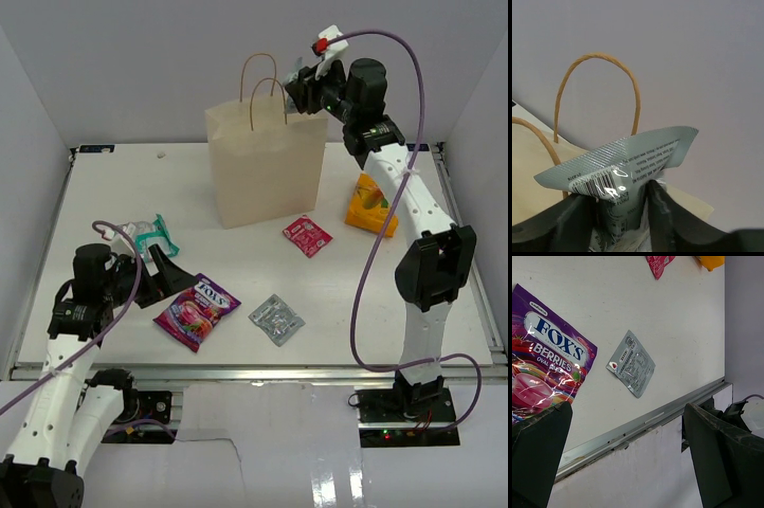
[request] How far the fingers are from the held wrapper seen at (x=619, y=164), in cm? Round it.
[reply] 4 cm
